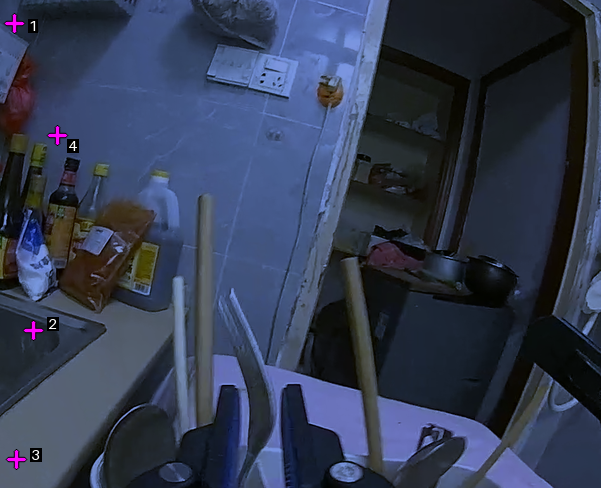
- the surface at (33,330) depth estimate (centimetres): 46.1
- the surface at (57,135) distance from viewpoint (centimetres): 69.8
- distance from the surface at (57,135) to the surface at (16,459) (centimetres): 71.0
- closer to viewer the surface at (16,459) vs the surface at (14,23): surface at (16,459)
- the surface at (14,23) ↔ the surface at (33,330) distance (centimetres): 67.5
